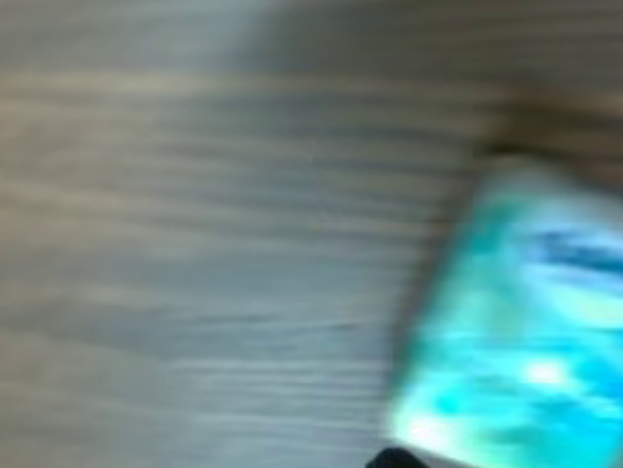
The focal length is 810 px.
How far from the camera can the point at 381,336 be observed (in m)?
0.238

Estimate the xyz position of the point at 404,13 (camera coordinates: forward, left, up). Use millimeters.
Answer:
(197, -21, 52)

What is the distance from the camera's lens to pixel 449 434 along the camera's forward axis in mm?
215

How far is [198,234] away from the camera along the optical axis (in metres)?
0.229

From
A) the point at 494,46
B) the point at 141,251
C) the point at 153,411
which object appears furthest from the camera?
the point at 153,411

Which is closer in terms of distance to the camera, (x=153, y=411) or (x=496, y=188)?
(x=496, y=188)

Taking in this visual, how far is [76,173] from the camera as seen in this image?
0.734ft

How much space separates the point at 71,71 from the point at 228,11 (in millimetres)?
47

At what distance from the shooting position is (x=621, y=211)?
8.37 inches

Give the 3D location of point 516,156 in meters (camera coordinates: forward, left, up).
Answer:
(0.210, -0.048, 0.019)

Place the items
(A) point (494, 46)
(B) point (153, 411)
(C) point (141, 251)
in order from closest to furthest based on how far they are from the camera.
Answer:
(A) point (494, 46) → (C) point (141, 251) → (B) point (153, 411)

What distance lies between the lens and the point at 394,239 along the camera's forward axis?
0.224 meters

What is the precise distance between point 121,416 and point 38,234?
0.069m

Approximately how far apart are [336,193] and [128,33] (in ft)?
0.225

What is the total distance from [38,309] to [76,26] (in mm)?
93

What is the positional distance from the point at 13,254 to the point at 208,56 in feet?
0.294

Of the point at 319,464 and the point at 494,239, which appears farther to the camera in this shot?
the point at 319,464

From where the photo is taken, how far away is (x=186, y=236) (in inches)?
9.05

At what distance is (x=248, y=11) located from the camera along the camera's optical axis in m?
0.199

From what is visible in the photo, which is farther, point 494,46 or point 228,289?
point 228,289

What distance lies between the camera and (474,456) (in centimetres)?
21.6

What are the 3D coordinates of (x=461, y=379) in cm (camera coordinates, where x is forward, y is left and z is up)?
(21.0, -3.5, -3.5)

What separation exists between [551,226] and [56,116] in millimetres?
129
